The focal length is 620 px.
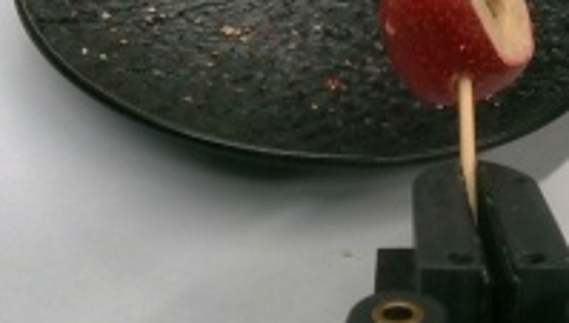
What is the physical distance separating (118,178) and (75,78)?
1.16 inches

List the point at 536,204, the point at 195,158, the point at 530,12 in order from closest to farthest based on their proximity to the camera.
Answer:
1. the point at 536,204
2. the point at 195,158
3. the point at 530,12

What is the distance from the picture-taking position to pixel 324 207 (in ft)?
0.58

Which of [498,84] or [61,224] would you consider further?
[61,224]

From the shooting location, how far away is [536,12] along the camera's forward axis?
0.22m

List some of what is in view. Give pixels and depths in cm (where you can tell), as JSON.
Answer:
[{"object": "thin wooden skewer", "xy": [464, 130]}, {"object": "black round plate", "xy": [210, 10], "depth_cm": 22.0}]

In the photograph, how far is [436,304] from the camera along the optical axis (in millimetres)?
70

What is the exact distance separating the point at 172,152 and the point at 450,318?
0.13m

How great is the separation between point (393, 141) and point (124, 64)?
80 mm

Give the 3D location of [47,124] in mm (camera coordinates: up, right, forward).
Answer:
(11, -69, 202)

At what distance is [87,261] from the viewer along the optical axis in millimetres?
169

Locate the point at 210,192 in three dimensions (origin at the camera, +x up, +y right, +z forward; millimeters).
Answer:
(-9, -20, 182)

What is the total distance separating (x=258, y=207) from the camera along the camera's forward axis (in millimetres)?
178

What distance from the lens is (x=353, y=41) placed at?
8.33 inches

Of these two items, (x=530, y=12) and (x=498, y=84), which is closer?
(x=498, y=84)

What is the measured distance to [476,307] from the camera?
74 millimetres

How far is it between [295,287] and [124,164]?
64mm

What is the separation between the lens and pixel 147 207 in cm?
18.0
